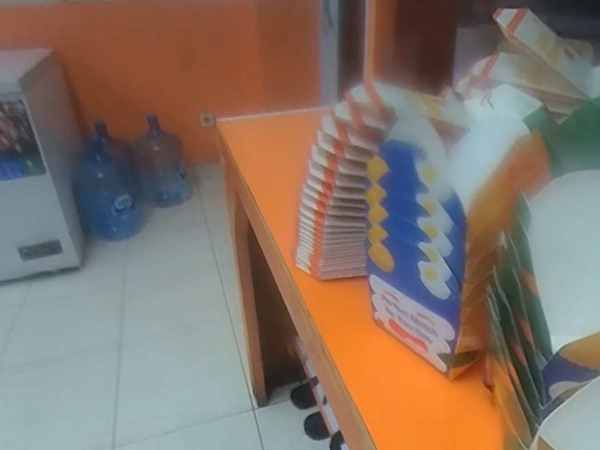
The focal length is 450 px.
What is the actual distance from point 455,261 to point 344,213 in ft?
0.510

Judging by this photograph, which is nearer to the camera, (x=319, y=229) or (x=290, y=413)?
(x=319, y=229)

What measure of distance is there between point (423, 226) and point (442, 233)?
1.5 centimetres

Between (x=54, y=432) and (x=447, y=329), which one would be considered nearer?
(x=447, y=329)

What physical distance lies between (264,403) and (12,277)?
132.9 centimetres

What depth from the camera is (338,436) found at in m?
1.063

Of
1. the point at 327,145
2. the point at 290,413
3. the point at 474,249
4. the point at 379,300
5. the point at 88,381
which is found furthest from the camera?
the point at 88,381

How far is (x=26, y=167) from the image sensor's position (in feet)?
5.653

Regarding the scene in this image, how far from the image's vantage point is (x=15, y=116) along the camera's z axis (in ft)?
5.414

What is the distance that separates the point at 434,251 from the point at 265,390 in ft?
3.832

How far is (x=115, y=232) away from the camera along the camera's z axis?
2152 millimetres

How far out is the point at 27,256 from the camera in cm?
190.3

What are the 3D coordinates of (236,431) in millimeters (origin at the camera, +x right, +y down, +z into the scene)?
(-178, 582, 1271)

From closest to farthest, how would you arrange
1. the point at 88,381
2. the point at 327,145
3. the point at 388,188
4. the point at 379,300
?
the point at 388,188 → the point at 379,300 → the point at 327,145 → the point at 88,381

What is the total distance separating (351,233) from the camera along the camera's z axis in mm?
453

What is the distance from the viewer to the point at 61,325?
1.779 m

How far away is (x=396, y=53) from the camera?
95.9 cm

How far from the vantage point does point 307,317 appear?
1.465 feet

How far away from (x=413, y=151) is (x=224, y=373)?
51.63 inches

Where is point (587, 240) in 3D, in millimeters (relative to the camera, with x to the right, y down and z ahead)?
(182, 10, 286)

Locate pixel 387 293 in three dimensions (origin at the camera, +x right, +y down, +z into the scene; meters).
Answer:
(0.075, 0.059, 0.388)

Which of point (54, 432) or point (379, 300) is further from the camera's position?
point (54, 432)

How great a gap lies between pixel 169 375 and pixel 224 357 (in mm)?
185
